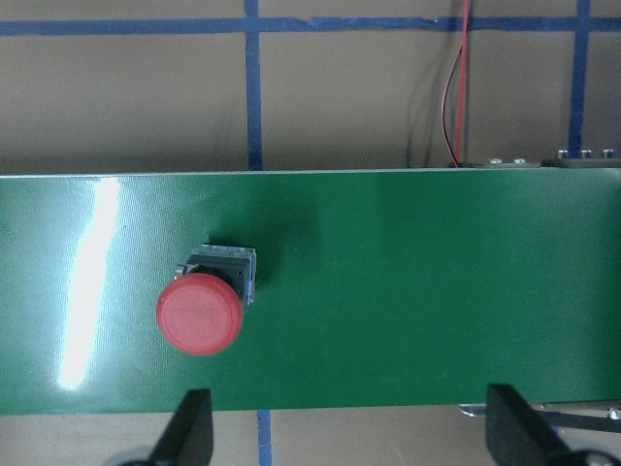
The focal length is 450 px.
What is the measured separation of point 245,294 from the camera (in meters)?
0.238

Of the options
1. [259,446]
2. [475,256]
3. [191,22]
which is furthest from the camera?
[259,446]

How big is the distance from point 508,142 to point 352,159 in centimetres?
11.6

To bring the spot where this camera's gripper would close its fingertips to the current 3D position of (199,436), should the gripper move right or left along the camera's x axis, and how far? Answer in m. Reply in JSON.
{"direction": "left", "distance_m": 0.044}

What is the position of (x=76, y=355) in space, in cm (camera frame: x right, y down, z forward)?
(-14.5, 7.5, 27.6)

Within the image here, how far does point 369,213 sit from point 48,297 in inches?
7.85

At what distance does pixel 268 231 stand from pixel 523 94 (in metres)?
0.214

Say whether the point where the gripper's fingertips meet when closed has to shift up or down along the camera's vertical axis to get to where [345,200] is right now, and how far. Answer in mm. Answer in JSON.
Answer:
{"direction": "up", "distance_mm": 77}

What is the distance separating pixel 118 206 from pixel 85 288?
0.055 meters

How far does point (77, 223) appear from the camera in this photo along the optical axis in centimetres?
26.5

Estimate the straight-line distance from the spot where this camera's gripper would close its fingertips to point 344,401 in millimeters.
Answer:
132

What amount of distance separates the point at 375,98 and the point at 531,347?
0.196 m

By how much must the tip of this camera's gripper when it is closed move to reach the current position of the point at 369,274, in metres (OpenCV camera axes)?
(0.022, -0.033, 0.113)

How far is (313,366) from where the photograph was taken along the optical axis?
0.280 metres

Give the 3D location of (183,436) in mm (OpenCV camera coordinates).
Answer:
(-33, 53, 117)

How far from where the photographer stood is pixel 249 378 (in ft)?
0.919

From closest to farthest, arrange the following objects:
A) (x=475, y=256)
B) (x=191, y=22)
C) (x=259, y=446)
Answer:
1. (x=475, y=256)
2. (x=191, y=22)
3. (x=259, y=446)

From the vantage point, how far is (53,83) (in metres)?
0.319

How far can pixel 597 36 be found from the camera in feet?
1.057

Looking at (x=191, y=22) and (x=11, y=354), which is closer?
(x=11, y=354)

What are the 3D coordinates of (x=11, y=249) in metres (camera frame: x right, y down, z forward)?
(-0.179, 0.010, 0.267)

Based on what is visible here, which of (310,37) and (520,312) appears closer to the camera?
(520,312)

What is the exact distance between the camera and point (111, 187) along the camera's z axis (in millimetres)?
262

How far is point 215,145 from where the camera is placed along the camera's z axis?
0.328m

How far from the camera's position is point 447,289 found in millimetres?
275

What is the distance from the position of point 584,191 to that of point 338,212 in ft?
0.481

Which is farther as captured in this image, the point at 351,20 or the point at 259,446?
the point at 259,446
